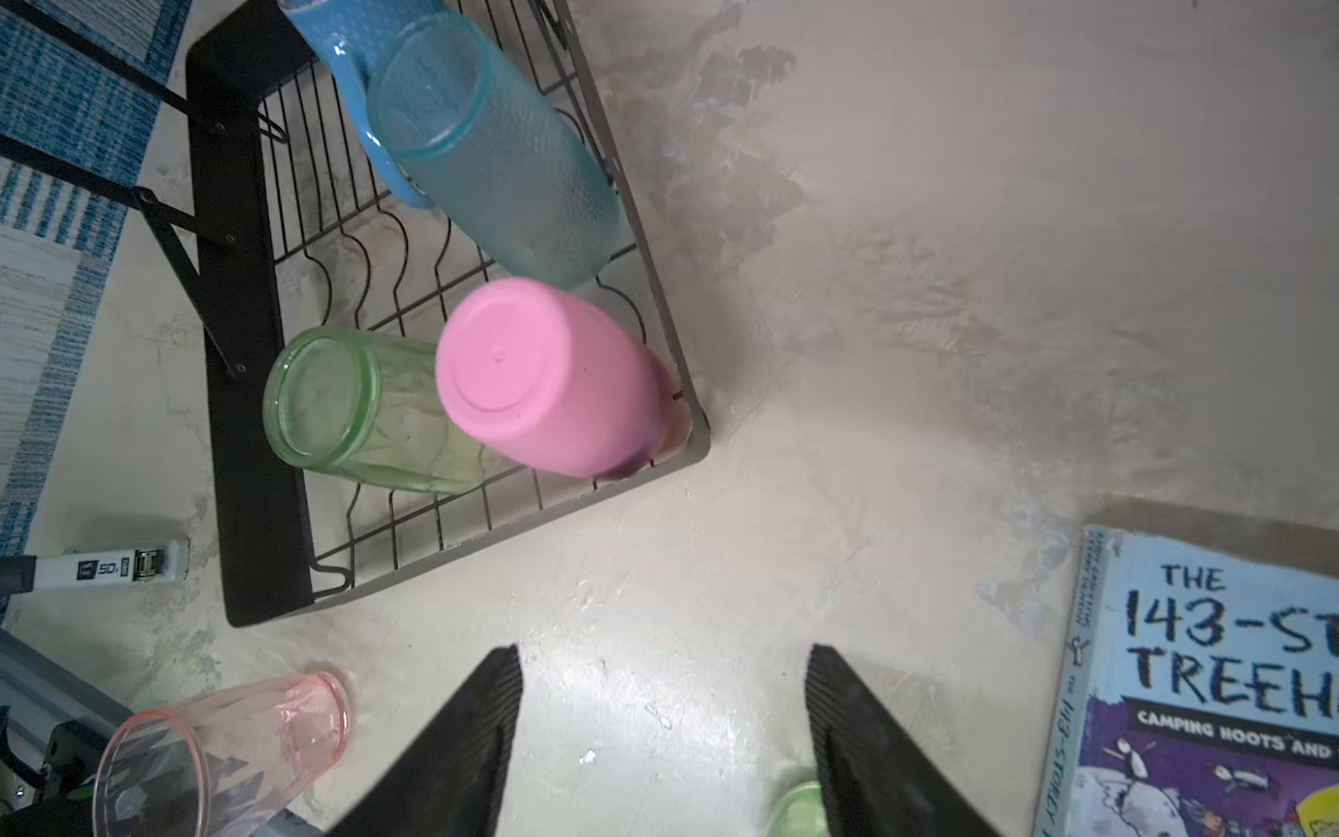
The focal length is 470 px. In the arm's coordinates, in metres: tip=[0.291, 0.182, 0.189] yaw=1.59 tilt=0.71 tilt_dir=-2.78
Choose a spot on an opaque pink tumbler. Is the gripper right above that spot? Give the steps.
Opaque pink tumbler: at (555, 390)
Going straight down, the gripper lands at: (752, 576)
Error right in the image ≈ -0.057 m
Error up in the image ≈ 0.072 m
Image right, in the arm's axes = (cos(yaw), sin(yaw)) = (cos(1.59), sin(1.59)) = (-0.019, 1.000)
Image up, in the arm's axes = (-sin(yaw), cos(yaw)) = (-1.000, -0.019)
Move = error right × image right + error up × image up = -0.057 × (-0.019, 1.000) + 0.072 × (-1.000, -0.019) = (-0.071, -0.058) m
New position = tip + move = (0.291, 0.182) + (-0.071, -0.058) = (0.220, 0.124) m
Length of the move = √((-0.071)² + (-0.058)²) = 0.092 m
Lined up (within 0.02 m)? 0.092 ≥ 0.02, so no
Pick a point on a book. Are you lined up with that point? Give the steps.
Book: at (1192, 745)
Going straight down, the gripper lands at: (752, 576)
Error right in the image ≈ 0.172 m
Error up in the image ≈ -0.051 m
Image right, in the arm's axes = (cos(yaw), sin(yaw)) = (cos(1.59), sin(1.59)) = (-0.019, 1.000)
Image up, in the arm's axes = (-sin(yaw), cos(yaw)) = (-1.000, -0.019)
Move = error right × image right + error up × image up = 0.172 × (-0.019, 1.000) + (-0.051) × (-1.000, -0.019) = (0.048, 0.173) m
New position = tip + move = (0.291, 0.182) + (0.048, 0.173) = (0.339, 0.355) m
Length of the move = √(0.048² + 0.173²) = 0.180 m
Lined up (within 0.02 m)? 0.180 ≥ 0.02, so no
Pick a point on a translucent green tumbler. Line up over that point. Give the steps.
Translucent green tumbler: at (356, 416)
Going straight down, the gripper lands at: (752, 576)
Error right in the image ≈ -0.163 m
Error up in the image ≈ 0.070 m
Image right, in the arm's axes = (cos(yaw), sin(yaw)) = (cos(1.59), sin(1.59)) = (-0.019, 1.000)
Image up, in the arm's axes = (-sin(yaw), cos(yaw)) = (-1.000, -0.019)
Move = error right × image right + error up × image up = -0.163 × (-0.019, 1.000) + 0.070 × (-1.000, -0.019) = (-0.067, -0.164) m
New position = tip + move = (0.291, 0.182) + (-0.067, -0.164) = (0.224, 0.018) m
Length of the move = √((-0.067)² + (-0.164)²) = 0.177 m
Lined up already (within 0.02 m)? 0.177 ≥ 0.02, so no
